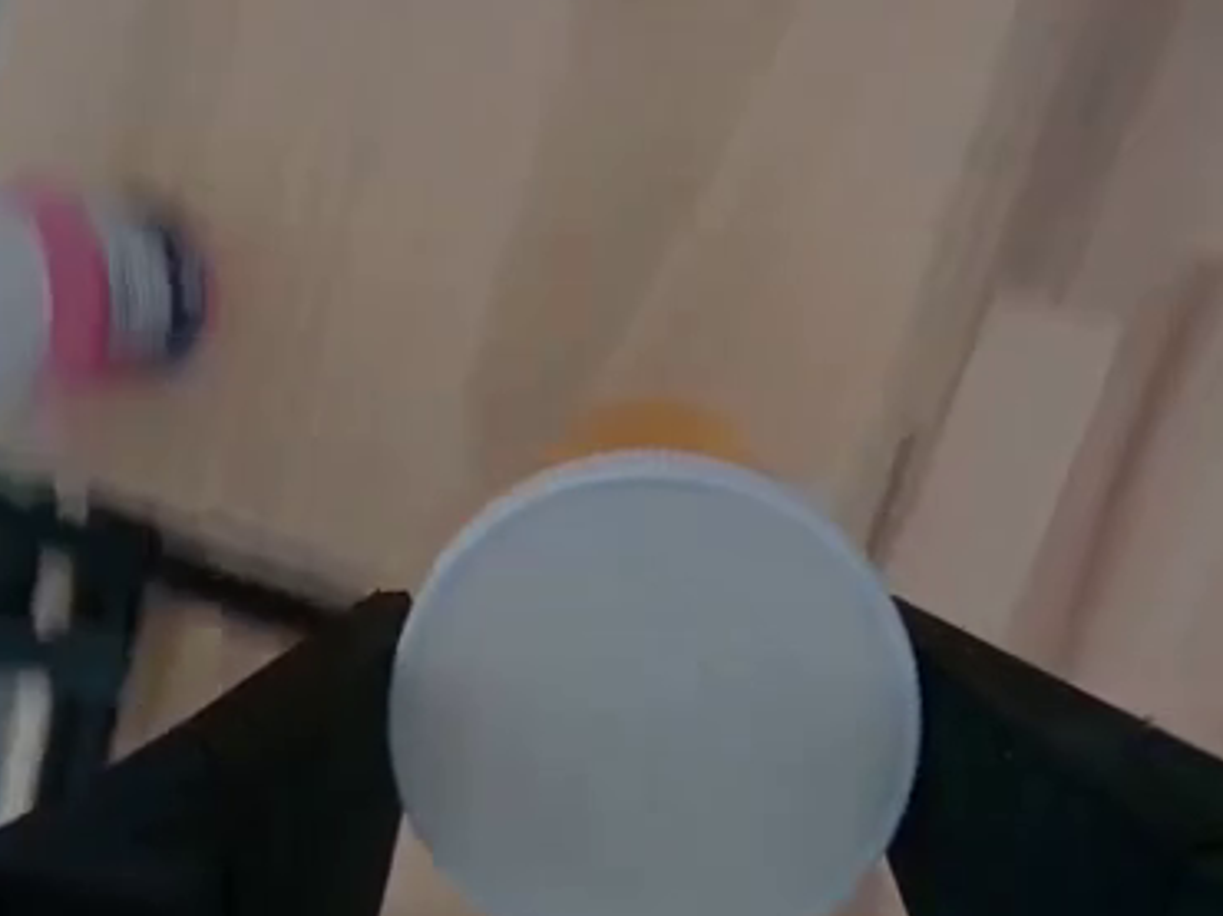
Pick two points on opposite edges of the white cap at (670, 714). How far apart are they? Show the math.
True size ≈ 4.3 cm
Edges: (391, 714), (917, 714)
Apparent size = 917 - 391 = 526 px
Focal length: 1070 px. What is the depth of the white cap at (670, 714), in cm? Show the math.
Depth = focal length · true size / apparent size = 1070 · 4.3 / 526 = 8.7 cm
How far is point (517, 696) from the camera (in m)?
0.087
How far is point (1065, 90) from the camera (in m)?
0.325
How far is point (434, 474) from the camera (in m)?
0.221
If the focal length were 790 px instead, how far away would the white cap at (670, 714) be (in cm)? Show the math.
Depth = focal length · true size / apparent size = 790 · 4.3 / 526 = 6.5 cm
